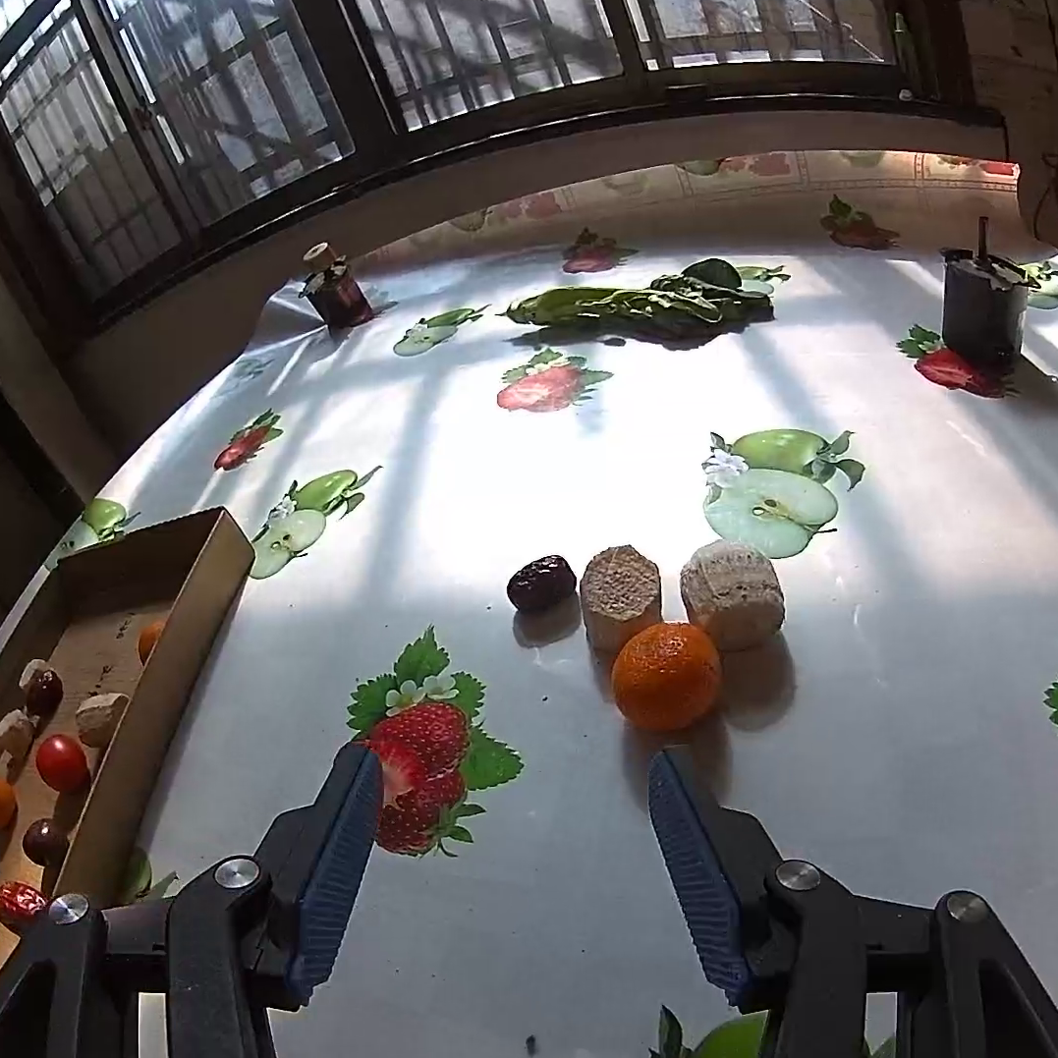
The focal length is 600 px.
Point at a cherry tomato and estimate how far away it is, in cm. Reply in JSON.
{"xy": [60, 755], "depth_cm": 23.6}
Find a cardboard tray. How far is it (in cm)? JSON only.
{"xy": [175, 565], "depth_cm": 34.8}
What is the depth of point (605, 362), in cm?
36.5
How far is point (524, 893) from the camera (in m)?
0.167
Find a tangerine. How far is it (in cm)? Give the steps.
Pixel: (666, 676)
Endpoints: (611, 677), (720, 677)
Span in the image = 720 - 611 = 109 px
Actual span ≈ 3.3 cm
Distance = focal length · actual span / span in the image = 600 · 3.3 / 109 = 18.2 cm
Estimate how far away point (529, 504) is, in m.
0.289
